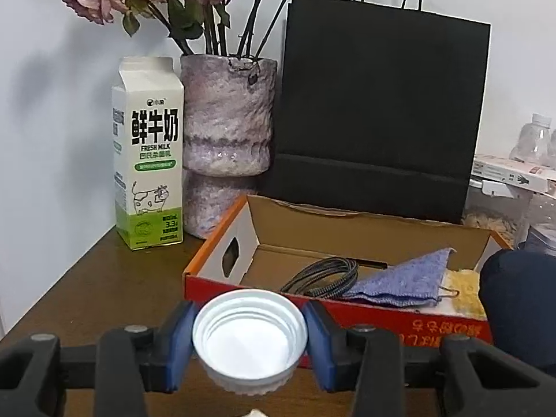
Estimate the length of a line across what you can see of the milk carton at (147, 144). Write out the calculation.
True size ~ 23.6 cm
Edges: (147, 57), (147, 247)
Size in the image = 247 - 57 = 190 px
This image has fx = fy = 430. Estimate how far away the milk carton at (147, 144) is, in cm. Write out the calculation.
Distance = focal length * true size / size in the image = 430 * 23.6 / 190 = 53.4 cm
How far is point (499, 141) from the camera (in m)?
0.60
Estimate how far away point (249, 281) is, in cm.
47.3
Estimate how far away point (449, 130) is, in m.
0.49
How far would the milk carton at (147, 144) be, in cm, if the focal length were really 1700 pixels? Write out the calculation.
Distance = focal length * true size / size in the image = 1700 * 23.6 / 190 = 211.2 cm
